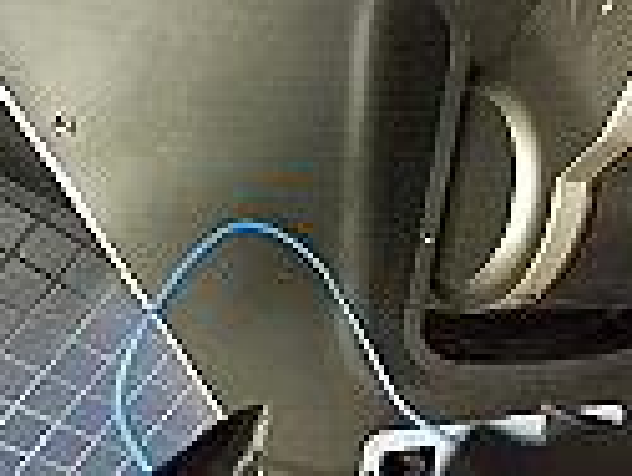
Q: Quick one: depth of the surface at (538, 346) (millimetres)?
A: It's about 303 mm away.
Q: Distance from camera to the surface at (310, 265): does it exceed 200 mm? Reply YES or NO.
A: YES
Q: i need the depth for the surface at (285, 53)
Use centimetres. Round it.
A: Approximately 24 cm.
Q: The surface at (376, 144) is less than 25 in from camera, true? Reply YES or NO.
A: YES
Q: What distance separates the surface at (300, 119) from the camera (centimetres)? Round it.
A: It's about 25 cm away.
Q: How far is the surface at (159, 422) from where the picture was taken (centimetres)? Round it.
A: The depth is 62 cm.
